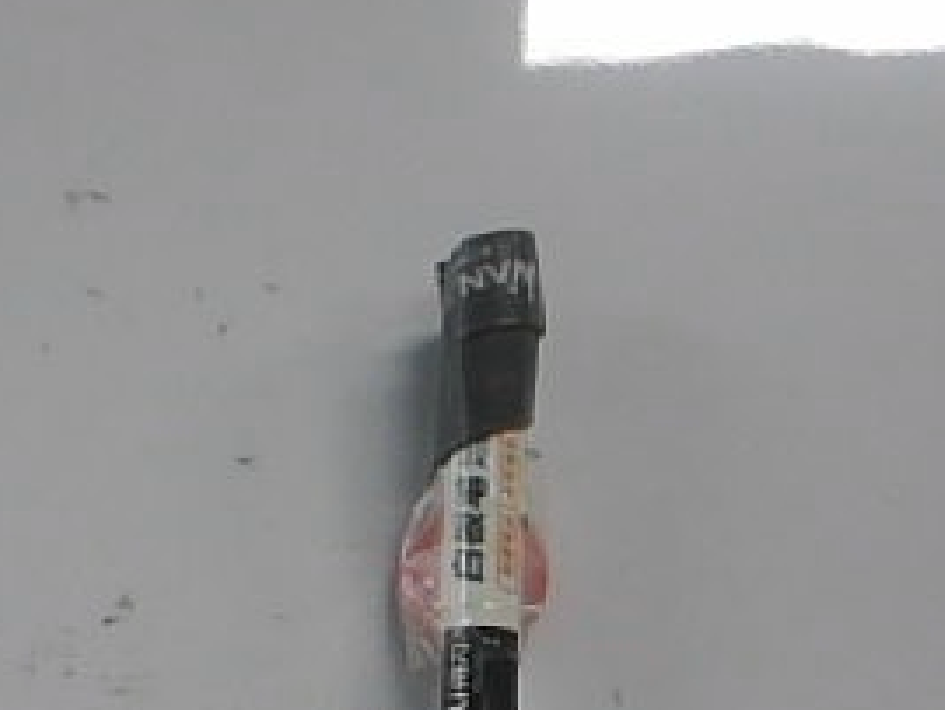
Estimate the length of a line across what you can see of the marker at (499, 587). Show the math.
True size ≈ 2.1 cm
Opposite edges: (434, 586), (539, 588)
Size in pixels = √((539 - 434)² + (588 - 586)²) = 105 px
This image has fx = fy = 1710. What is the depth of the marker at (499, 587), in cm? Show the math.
Depth = focal length · true size / size in pixels = 1710 · 2.1 / 105 = 34.2 cm
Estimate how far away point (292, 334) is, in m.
0.361
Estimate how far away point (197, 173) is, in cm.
37.0
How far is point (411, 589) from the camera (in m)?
0.335
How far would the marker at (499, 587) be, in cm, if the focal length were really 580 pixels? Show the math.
Depth = focal length · true size / size in pixels = 580 · 2.1 / 105 = 11.6 cm
